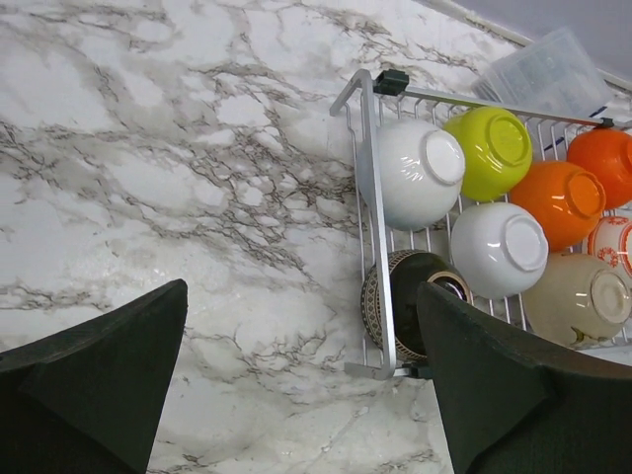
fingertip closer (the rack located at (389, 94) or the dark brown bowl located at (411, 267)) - The dark brown bowl.
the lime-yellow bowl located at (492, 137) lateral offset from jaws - Right: 19.2 centimeters.
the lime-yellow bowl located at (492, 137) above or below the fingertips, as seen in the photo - Above.
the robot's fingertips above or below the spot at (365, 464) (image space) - Above.
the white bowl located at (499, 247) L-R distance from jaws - Right: 18.9 centimeters.
